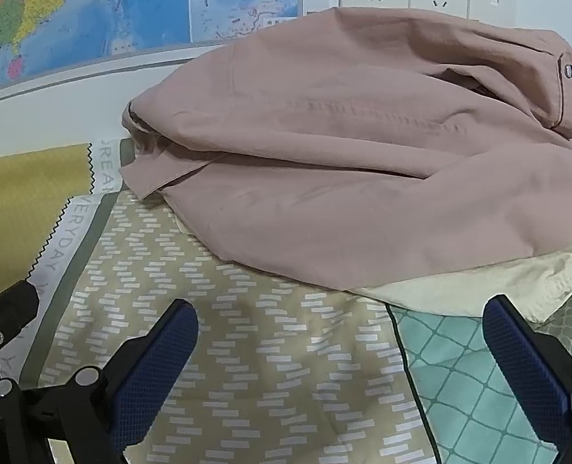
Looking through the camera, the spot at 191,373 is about 21.1cm away.
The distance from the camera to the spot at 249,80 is 28.5cm.
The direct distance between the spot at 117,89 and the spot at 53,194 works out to 17.6cm.
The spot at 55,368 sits 20.3cm from the camera.
